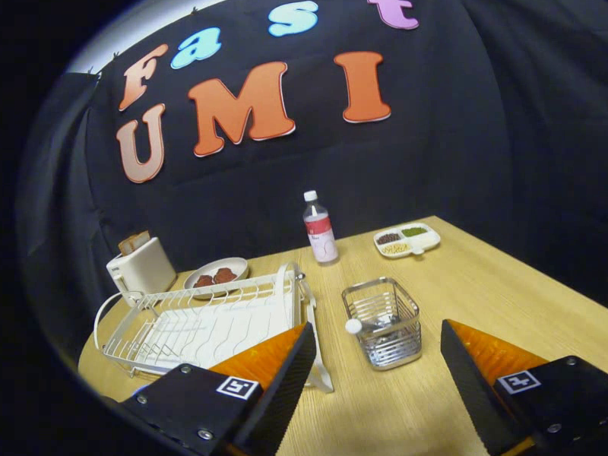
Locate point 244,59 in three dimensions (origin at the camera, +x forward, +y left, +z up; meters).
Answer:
(0.624, 0.252, 0.617)

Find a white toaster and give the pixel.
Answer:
[141, 268]

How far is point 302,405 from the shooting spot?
224mm

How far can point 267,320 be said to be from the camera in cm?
42.0

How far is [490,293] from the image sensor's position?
30.3 cm

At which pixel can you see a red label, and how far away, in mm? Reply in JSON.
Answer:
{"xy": [320, 229], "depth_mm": 558}

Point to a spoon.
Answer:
(355, 326)

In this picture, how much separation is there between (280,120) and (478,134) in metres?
0.644

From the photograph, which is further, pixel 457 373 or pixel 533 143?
pixel 533 143

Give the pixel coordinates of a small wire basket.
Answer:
(391, 352)

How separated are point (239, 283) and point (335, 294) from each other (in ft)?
0.603

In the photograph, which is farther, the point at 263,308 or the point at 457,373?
the point at 263,308

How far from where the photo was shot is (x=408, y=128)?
2.227 feet

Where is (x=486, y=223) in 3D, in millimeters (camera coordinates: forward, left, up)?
(717, -646, 19)

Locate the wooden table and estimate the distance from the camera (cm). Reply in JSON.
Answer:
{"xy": [511, 299], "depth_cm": 26.8}

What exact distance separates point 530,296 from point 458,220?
56.8cm

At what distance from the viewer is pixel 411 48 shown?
56.8 cm

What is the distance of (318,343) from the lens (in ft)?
1.087

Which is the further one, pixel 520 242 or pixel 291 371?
pixel 520 242

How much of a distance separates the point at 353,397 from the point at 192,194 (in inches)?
31.33

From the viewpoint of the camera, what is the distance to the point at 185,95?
0.670 metres

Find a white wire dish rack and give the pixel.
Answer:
[200,325]

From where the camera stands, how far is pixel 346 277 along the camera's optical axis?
20.17 inches
